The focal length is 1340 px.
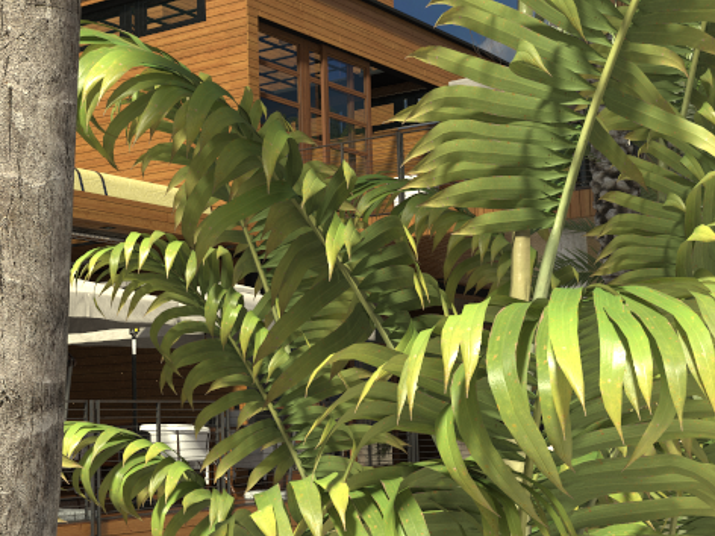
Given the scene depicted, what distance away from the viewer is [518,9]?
11.9 ft

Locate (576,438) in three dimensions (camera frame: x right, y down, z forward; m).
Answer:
(0.44, 0.34, 2.73)

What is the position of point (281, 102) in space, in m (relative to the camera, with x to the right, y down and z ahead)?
(-1.06, -2.28, 18.42)

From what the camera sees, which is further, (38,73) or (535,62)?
(535,62)

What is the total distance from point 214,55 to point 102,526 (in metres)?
8.57

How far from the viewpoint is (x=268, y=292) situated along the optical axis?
17.1ft

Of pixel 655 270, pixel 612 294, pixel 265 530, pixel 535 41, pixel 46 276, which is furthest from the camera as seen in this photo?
pixel 655 270

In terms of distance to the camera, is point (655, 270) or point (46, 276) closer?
point (46, 276)

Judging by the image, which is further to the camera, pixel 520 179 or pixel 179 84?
pixel 520 179

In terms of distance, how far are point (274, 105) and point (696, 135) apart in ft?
49.0

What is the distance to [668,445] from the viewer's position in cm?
386

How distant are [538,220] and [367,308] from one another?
49cm

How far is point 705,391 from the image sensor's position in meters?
1.95

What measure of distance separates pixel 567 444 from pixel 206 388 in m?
15.6

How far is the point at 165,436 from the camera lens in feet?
44.0

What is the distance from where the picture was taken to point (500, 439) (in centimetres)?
269

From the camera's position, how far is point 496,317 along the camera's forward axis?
2.20 m

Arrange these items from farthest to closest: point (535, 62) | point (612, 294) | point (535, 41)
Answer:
point (535, 41) → point (535, 62) → point (612, 294)

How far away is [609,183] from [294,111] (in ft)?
25.8

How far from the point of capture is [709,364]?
1958 millimetres

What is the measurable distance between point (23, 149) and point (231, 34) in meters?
16.3

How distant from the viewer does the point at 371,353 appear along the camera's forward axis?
98.6 inches

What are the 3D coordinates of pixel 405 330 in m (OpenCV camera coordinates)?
(0.12, 0.16, 3.37)
